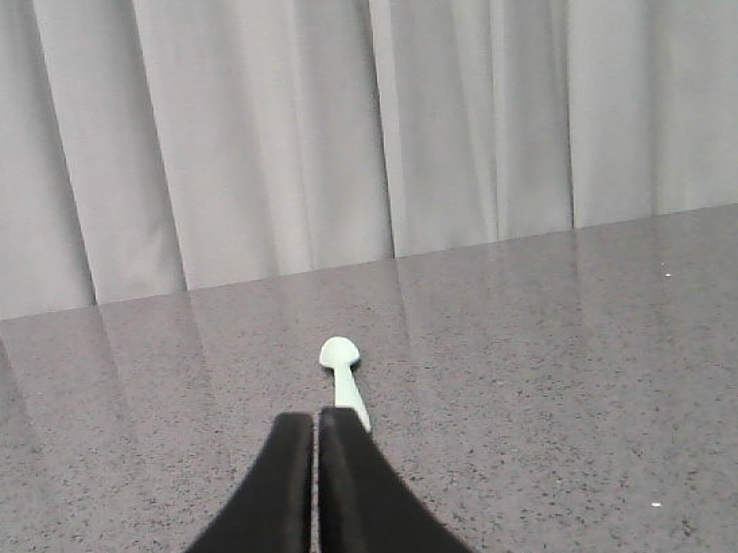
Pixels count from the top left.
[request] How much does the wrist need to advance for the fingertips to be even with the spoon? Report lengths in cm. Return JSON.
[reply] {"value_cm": 36.9}
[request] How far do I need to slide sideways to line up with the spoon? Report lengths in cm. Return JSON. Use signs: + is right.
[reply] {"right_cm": 2.9}
